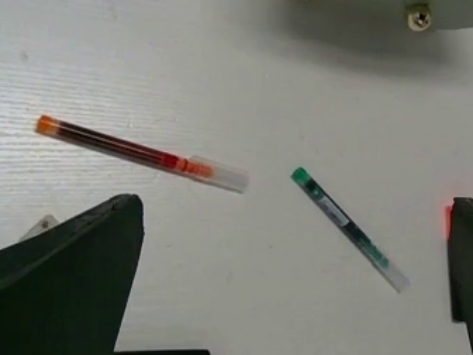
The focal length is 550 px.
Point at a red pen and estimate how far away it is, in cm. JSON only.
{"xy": [141, 154], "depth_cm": 35.2}
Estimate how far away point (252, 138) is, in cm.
41.0
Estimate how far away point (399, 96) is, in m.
0.507
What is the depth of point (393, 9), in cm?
44.9
